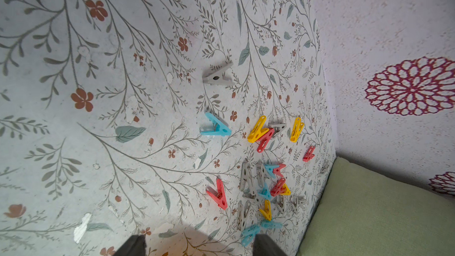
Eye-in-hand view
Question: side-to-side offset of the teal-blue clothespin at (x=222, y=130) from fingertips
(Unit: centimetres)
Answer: right: 2.9 centimetres

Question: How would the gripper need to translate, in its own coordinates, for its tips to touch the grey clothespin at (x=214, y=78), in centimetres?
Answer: right: 1.5 centimetres / up: 6.5 centimetres / forward: 18.3 centimetres

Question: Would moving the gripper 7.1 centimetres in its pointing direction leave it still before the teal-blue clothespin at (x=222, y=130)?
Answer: yes

